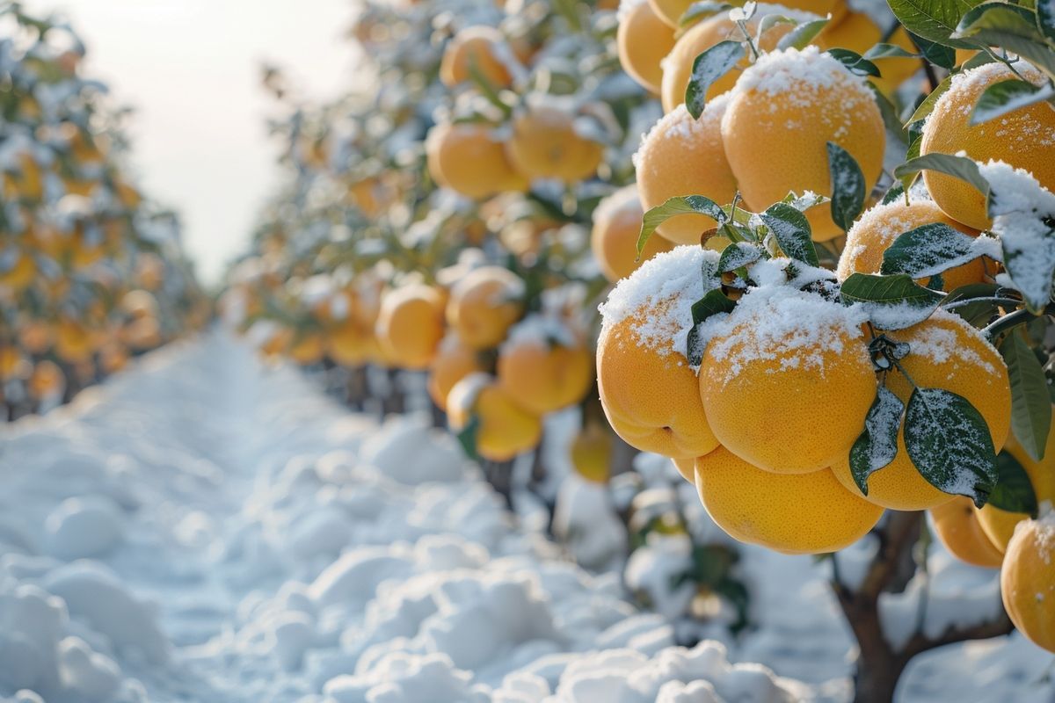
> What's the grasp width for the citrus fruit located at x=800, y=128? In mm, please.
95 mm
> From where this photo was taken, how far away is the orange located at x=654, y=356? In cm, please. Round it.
79 cm
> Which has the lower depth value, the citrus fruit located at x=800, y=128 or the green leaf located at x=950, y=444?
The green leaf
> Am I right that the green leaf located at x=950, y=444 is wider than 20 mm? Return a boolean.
True
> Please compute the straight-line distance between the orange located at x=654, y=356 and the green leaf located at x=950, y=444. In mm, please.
167 mm
